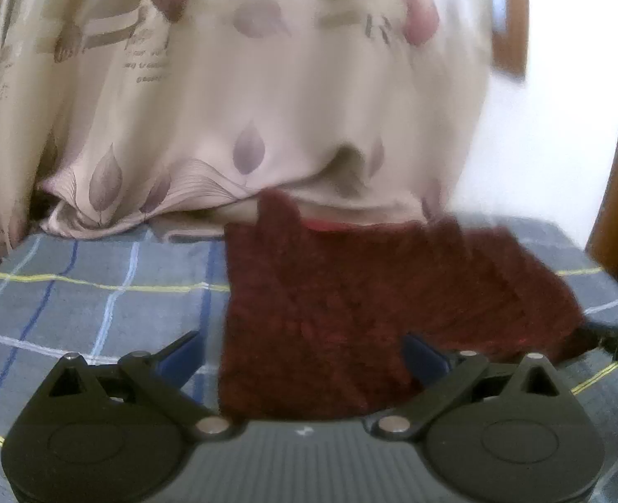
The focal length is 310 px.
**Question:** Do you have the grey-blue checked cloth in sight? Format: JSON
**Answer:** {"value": true}

